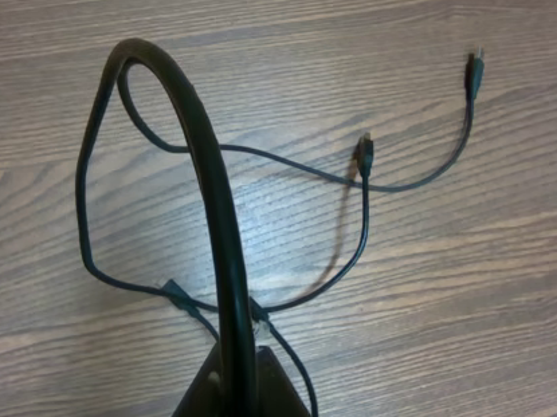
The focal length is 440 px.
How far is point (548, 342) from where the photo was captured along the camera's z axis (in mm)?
395

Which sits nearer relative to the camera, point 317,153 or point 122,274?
point 122,274

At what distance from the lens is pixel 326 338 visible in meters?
0.35

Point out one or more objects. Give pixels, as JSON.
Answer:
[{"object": "held cable", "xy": [210, 158]}]

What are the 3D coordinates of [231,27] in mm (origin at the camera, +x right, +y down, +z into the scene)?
(-42, -158, 378)

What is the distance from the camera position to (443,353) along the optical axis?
373mm

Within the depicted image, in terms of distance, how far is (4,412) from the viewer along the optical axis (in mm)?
294

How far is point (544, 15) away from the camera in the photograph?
1.482 feet

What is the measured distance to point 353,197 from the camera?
1.237 ft

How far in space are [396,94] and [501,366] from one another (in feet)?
0.83

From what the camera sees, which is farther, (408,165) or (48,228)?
(408,165)

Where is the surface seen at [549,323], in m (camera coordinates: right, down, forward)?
(0.239, 0.102, 0.398)

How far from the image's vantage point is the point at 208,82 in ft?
1.20

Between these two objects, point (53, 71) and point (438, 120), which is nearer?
point (53, 71)

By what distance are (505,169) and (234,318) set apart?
0.41m

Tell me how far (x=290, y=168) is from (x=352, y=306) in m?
0.12

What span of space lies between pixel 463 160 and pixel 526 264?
10.9cm

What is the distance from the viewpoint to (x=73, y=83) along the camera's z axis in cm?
34.1
